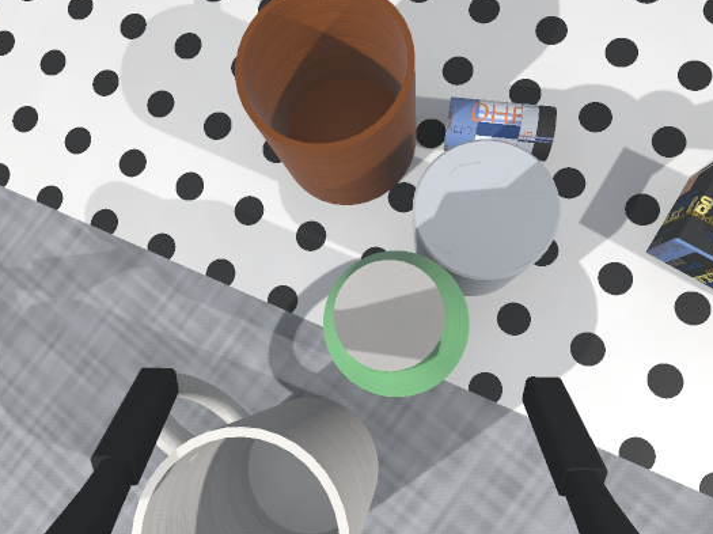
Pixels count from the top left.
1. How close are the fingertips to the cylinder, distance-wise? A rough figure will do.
11 cm
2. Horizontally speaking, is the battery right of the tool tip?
yep
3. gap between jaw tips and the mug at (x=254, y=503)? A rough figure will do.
16 cm
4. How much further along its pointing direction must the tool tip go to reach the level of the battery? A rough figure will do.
15 cm
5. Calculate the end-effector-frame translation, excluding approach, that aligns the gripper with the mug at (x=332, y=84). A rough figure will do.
left 1 cm, up 4 cm
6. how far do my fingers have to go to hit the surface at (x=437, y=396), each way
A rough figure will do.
right 4 cm, down 9 cm, forward 10 cm
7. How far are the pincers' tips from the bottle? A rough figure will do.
2 cm
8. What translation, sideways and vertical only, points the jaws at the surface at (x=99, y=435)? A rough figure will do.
left 13 cm, down 12 cm
